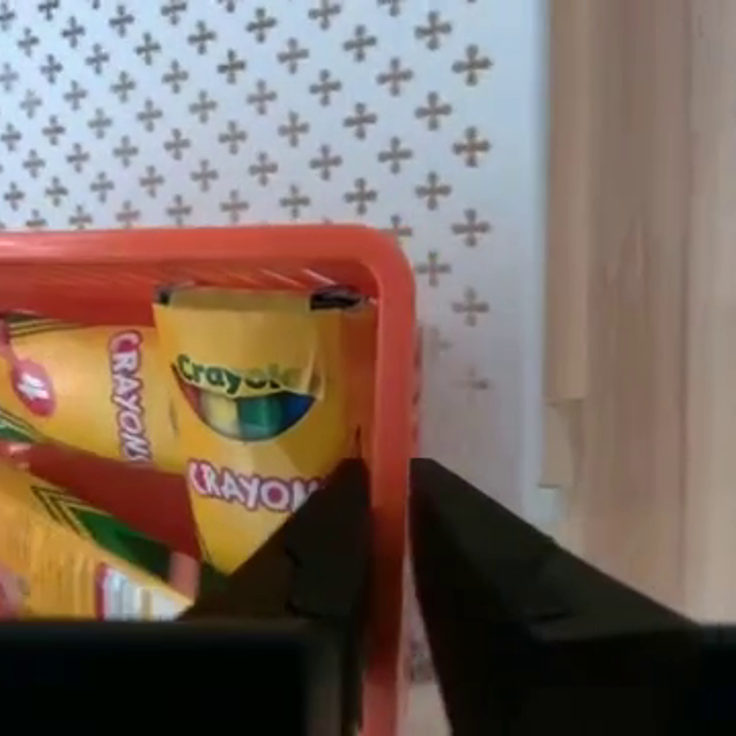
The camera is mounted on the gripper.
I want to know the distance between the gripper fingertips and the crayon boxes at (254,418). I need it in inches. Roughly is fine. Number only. 1
